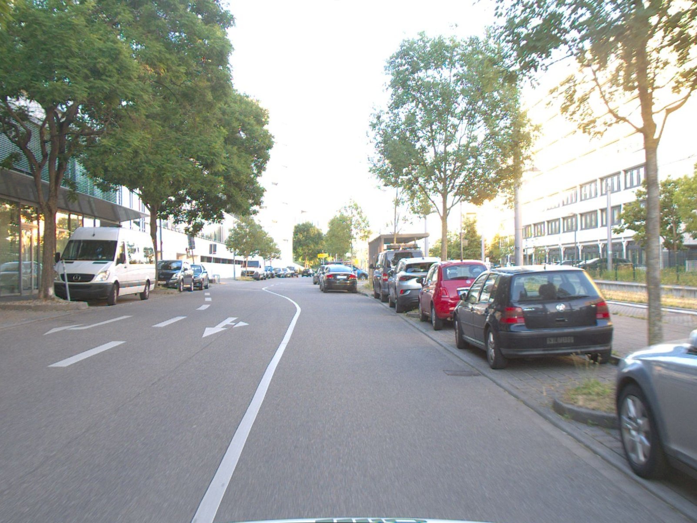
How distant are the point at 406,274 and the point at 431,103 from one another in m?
5.32

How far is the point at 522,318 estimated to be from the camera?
31.8 ft

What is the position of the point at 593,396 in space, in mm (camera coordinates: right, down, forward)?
(2512, 1320, 7271)

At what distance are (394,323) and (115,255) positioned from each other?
35.7ft

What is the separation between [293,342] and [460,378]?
4584mm

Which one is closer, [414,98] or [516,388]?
[516,388]

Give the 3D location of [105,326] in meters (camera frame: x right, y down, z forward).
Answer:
(-5.45, 1.39, 15.66)

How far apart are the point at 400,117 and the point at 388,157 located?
2.35 m

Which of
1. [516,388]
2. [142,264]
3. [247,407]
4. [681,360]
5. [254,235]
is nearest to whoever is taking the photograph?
[681,360]

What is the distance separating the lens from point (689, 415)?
14.7ft

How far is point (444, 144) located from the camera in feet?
59.8

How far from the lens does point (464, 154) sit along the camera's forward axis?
716 inches

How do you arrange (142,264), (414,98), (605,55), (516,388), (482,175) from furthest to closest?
(142,264) > (414,98) > (482,175) > (516,388) > (605,55)

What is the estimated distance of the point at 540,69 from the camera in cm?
765

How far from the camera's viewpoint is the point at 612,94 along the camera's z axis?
8.45m

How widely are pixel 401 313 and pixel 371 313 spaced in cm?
90

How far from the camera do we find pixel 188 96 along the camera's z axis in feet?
70.3

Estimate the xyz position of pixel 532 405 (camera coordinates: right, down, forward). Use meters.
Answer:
(2.00, 1.50, 7.73)

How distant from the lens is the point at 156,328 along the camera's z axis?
15.4m

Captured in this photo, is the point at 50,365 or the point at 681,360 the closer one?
the point at 681,360

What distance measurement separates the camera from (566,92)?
342 inches

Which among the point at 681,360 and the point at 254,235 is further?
the point at 254,235

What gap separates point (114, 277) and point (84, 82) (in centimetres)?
914
